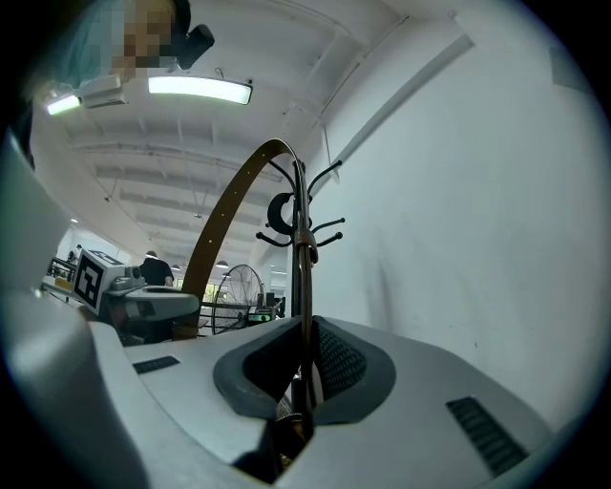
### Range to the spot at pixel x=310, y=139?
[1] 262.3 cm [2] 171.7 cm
2

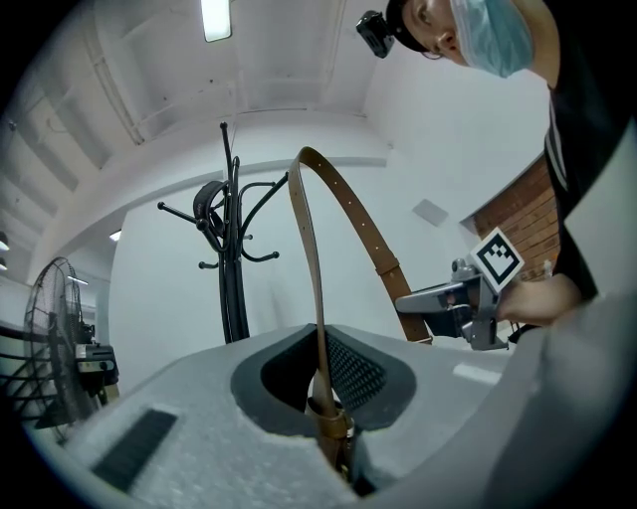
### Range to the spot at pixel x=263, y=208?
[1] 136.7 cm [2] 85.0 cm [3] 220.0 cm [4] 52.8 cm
2

